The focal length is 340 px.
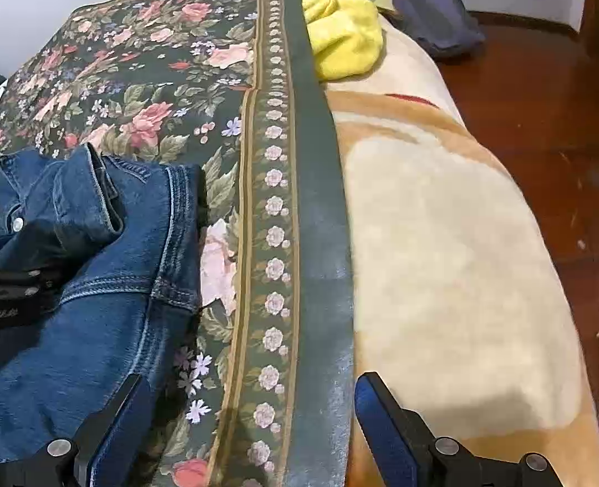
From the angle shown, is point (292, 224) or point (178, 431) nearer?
point (178, 431)

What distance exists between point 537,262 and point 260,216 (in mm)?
180

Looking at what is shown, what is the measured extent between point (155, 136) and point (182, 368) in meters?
0.195

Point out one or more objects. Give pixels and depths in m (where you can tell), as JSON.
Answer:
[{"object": "jacket", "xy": [116, 301], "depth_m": 0.159}, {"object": "yellow cloth", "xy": [343, 34], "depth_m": 0.334}, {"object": "grey bag", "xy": [432, 6]}, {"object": "beige blanket", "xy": [443, 256], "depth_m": 0.167}]

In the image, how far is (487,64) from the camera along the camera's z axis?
111.2 cm

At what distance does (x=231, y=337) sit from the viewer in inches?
6.84

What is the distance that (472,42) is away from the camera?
104.9 centimetres

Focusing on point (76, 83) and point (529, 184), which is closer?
point (76, 83)

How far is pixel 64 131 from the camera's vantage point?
30.9 cm

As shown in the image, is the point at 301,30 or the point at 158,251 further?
the point at 301,30

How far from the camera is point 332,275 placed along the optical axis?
0.169 metres

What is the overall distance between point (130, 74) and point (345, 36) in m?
0.245

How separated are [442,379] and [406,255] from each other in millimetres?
63

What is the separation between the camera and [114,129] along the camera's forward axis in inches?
11.13

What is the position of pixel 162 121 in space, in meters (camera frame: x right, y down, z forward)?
(-0.113, -0.108, 0.263)

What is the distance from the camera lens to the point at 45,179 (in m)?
0.259

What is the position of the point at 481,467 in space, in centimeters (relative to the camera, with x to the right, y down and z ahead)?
(5.0, 5.5, 6.5)

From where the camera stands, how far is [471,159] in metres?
0.221
